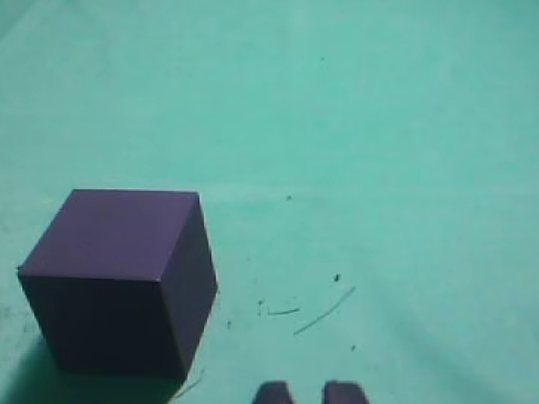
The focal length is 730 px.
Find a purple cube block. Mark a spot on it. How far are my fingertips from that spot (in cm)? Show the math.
Where the fingertips would meet: pixel (301, 375), depth ≈ 12.1 cm
Purple cube block: pixel (118, 278), depth ≈ 25.6 cm
Forward = object depth - fingertip depth = 25.6 - 12.1 = 13.5 cm
Right of the fingertips ≈ -6.5 cm
Down from the fingertips ≈ -0.6 cm
Total distance = √(forward² + right² + down²) = √(13.5² + (-6.5)² + (-0.6)²) = 15.0 cm
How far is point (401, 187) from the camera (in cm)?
38.5
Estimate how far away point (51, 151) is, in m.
0.432
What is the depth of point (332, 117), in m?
0.446
